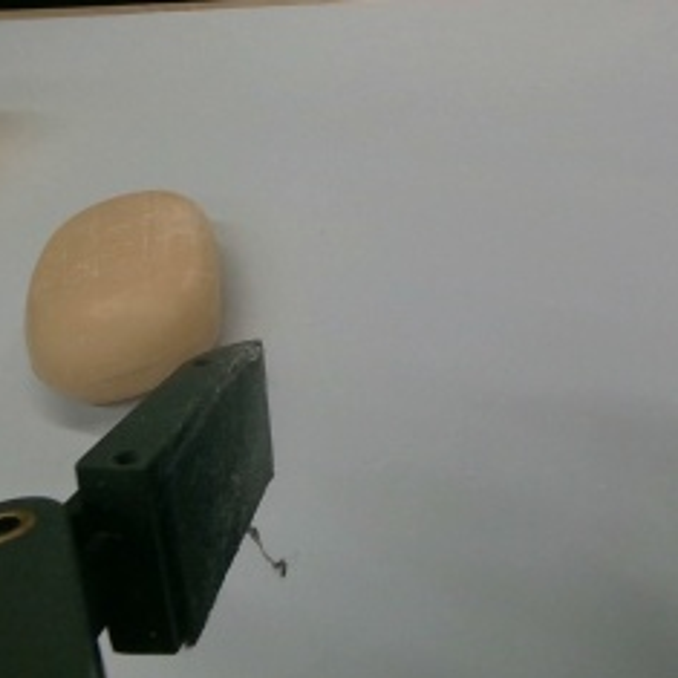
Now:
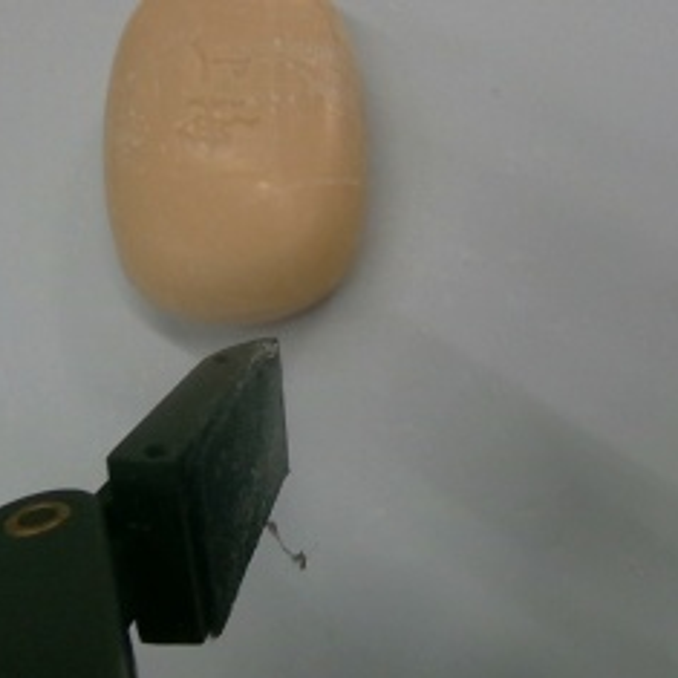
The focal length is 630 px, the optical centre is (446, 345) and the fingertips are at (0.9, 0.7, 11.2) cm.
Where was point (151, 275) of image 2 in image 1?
[54, 362]
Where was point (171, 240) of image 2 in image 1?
[70, 332]
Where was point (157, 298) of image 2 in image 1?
[62, 386]
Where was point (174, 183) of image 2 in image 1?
[73, 298]
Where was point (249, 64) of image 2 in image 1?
[129, 227]
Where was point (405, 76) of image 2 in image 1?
[257, 242]
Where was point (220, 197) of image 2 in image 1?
[107, 297]
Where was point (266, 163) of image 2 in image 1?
[142, 273]
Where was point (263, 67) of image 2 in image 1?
[139, 226]
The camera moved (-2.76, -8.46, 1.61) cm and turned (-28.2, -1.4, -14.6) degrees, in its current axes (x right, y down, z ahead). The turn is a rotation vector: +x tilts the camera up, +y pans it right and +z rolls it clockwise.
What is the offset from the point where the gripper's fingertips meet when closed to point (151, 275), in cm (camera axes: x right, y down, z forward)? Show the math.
Match in image 1: (54, 362)
Lens distortion: small
Without the rotation = (54, 362) rotated by (28.2, 1.4, 14.6) degrees = (67, -86)
Parallax in y = -86 - 275 = -361 px
Pixels from centre = -86 - 345 = -431 px
Depth = (focal length * move down - pixels from centre * move ahead) / parallax = (630 * (-8.46) - (-431) * 1.61) / (-361) = (-5329.8 - (-693.91)) / (-361) = -4635.89 / (-361) = 12.8 cm
Right of the camera = (x - centre x) * depth / focal length = (151 - 446) * 12.8 / 630 = -6.0 cm
Down from the camera = (y - centre y) * depth / focal length = (275 - 345) * 12.8 / 630 = -1.4 cm
Offset = (right, down, depth) - fingertips = (-6.0, -1.4, 12.8) - (0.9, 0.7, 11.2) = (-6.9, -2.1, 1.6) cm
Is that point where the fingertips would close? no
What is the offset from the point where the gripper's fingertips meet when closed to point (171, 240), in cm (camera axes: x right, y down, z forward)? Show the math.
Match in image 1: (70, 332)
Lens distortion: small
Without the rotation = (70, 332) rotated by (28.2, 1.4, 14.6) degrees = (84, -122)
Parallax in y = -122 - 240 = -362 px
Pixels from centre = -122 - 345 = -467 px
Depth = (focal length * move down - pixels from centre * move ahead) / parallax = (630 * (-8.46) - (-467) * 1.61) / (-362) = (-5329.8 - (-751.87)) / (-362) = -4577.93 / (-362) = 12.6 cm
Right of the camera = (x - centre x) * depth / focal length = (171 - 446) * 12.6 / 630 = -5.5 cm
Down from the camera = (y - centre y) * depth / focal length = (240 - 345) * 12.6 / 630 = -2.1 cm
Offset = (right, down, depth) - fingertips = (-5.5, -2.1, 12.6) - (0.9, 0.7, 11.2) = (-6.4, -2.8, 1.4) cm
Is that point where the fingertips would close? no
